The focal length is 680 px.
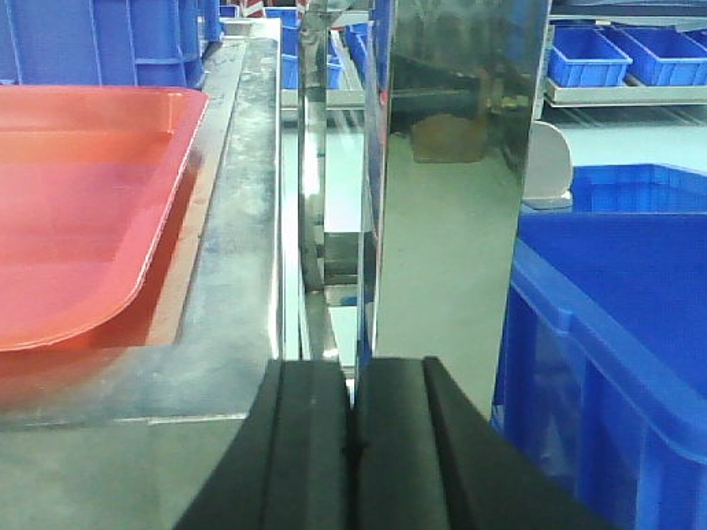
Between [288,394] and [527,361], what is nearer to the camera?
[288,394]

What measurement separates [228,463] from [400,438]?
2.4 cm

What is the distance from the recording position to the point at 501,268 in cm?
23.2

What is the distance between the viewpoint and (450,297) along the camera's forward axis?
23.7 centimetres

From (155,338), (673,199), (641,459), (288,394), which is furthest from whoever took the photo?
(673,199)

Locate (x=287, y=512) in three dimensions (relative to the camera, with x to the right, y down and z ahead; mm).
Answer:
(-7, 28, 79)

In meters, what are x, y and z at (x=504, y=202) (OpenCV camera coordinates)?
(0.047, -0.020, 0.213)

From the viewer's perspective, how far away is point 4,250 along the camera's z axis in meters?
0.322

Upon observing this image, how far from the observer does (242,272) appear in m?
0.260

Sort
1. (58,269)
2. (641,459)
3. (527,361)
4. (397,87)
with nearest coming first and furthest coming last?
1. (397,87)
2. (641,459)
3. (58,269)
4. (527,361)

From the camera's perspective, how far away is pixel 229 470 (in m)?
0.086

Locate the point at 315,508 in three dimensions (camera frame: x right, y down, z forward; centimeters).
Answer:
(-0.4, 2.8, 8.0)

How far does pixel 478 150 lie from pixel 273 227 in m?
0.111

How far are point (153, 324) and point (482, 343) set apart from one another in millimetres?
121

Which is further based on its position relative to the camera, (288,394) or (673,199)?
(673,199)

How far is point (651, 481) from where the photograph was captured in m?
0.269

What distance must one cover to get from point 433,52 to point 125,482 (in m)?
0.151

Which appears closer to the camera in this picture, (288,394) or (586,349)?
(288,394)

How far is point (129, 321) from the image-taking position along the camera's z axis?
23.5 cm

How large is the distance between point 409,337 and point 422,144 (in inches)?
2.95

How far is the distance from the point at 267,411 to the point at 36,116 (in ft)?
1.445

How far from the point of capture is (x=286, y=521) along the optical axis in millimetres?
78

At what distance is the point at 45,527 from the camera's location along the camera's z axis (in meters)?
0.204
